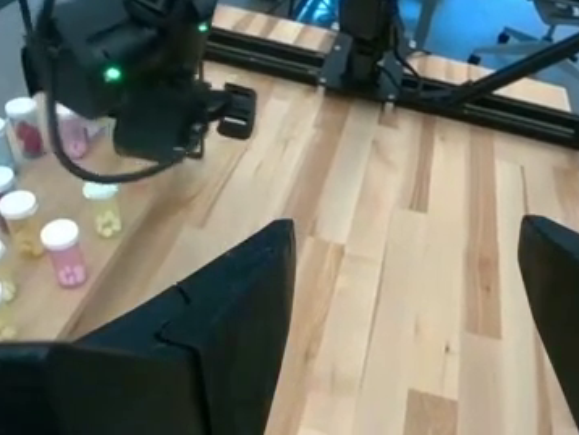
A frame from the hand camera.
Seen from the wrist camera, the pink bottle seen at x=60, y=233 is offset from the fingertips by 0.25 m left.
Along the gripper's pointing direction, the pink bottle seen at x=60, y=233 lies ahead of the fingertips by 0.26 m.
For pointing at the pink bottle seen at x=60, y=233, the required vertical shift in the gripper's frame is down.
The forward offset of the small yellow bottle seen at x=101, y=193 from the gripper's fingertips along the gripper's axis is 0.31 m.
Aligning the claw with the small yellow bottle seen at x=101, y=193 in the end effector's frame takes 0.23 m left and 0.13 m down.
